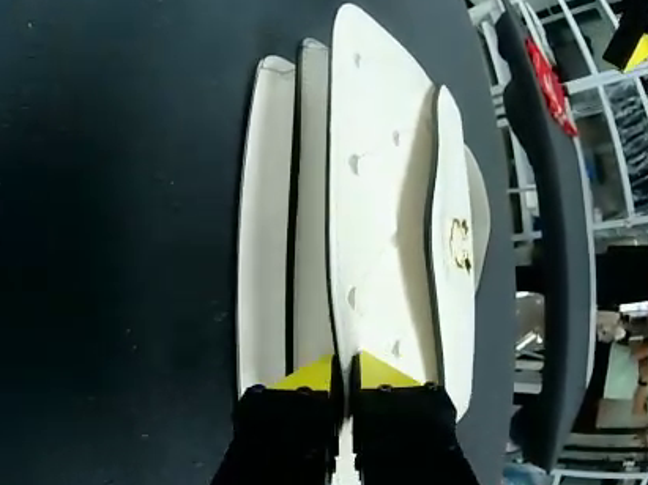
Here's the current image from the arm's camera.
Input: Say how far pixel column 421, row 355 is from pixel column 78, row 219.
A: 0.072 metres
B: 0.152 metres
Output: B
Input: Verify: pixel column 413, row 48 has smaller depth from the camera than pixel column 421, row 355.
A: Yes
B: No
Output: B
Input: Tell me if pixel column 243, row 14 is nearer to the camera than 0.078 metres.
A: No
B: Yes
Output: A
Input: How far away from the viewer does pixel column 401, row 388 sit?
A: 0.081 metres
B: 0.151 metres
Output: A
Input: Give me the depth of pixel column 185, row 402.
A: 0.045 metres
B: 0.201 metres
C: 0.074 metres
D: 0.122 metres
Output: D
Input: Give me the depth of pixel column 78, row 219.
A: 0.102 metres
B: 0.056 metres
Output: A
Input: What's the camera's distance to pixel column 388, row 312?
A: 0.207 metres
B: 0.124 metres
C: 0.074 metres
Output: B
